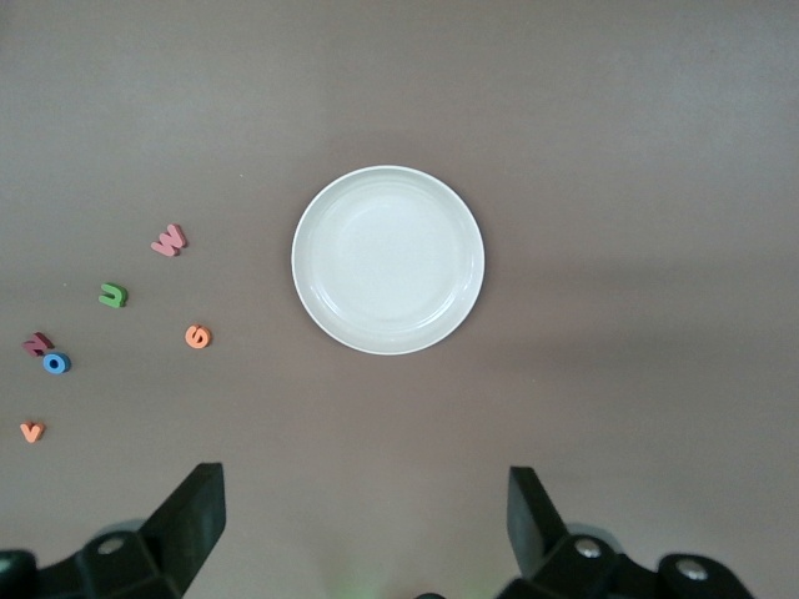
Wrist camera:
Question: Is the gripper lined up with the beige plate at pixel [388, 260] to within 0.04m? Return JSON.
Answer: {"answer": false}

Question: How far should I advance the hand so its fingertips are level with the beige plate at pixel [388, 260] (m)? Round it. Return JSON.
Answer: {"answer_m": 0.36}

